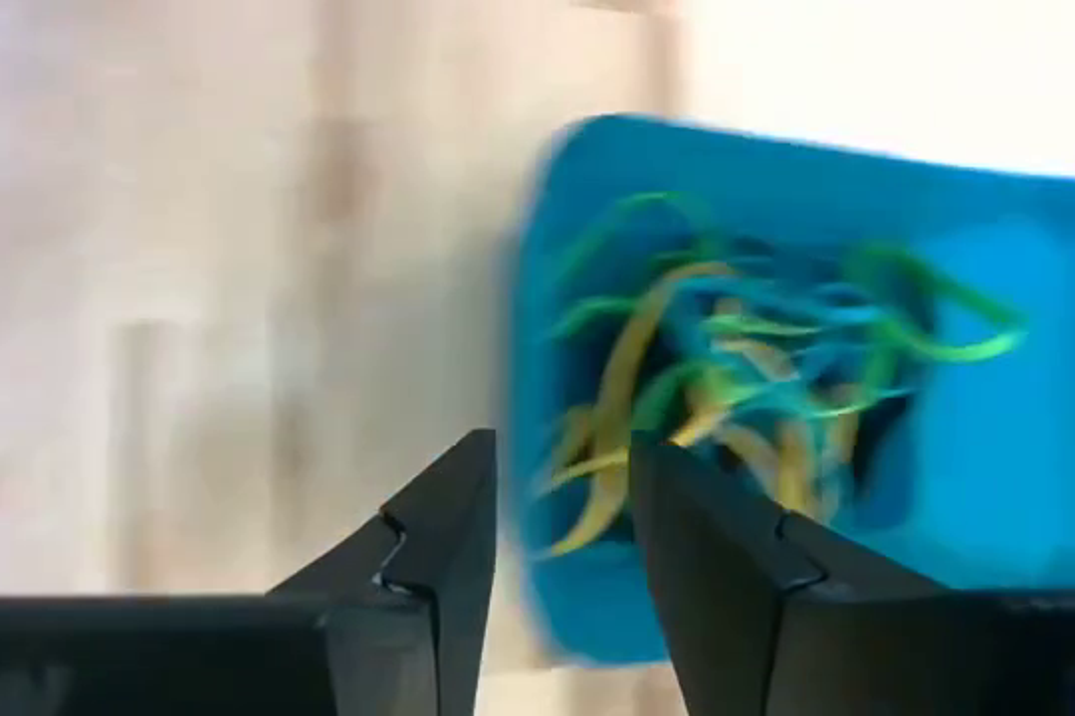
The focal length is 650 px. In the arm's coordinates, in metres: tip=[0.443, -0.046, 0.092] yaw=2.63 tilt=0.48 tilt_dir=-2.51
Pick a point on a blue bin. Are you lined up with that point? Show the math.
Blue bin: pixel (1008, 458)
Where the gripper would land: (524, 448)
Gap right in the image ≈ 0.175 m
Gap up in the image ≈ -0.008 m
Image right, in the arm's axes = (cos(yaw), sin(yaw)) = (cos(2.63), sin(2.63)) = (-0.872, 0.490)
Image up, in the arm's axes = (-sin(yaw), cos(yaw)) = (-0.490, -0.872)
Move = gap right × image right + gap up × image up = 0.175 × (-0.872, 0.490) + (-0.008) × (-0.490, -0.872) = (-0.149, 0.093) m
New position = tip + move = (0.443, -0.046) + (-0.149, 0.093) = (0.294, 0.047) m
Length of the move = √((-0.149)² + 0.093²) = 0.176 m
Lined up (within 0.02 m)? 0.176 ≥ 0.02, so no
